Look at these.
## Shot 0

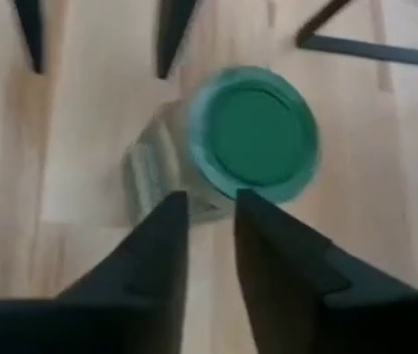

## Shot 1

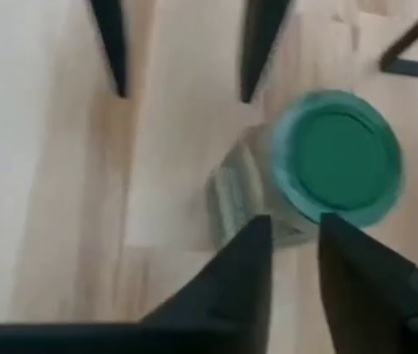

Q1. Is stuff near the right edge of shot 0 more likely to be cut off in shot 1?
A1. Yes.

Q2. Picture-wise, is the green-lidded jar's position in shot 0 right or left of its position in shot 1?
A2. Left.

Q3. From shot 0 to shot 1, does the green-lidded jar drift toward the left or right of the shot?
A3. Right.

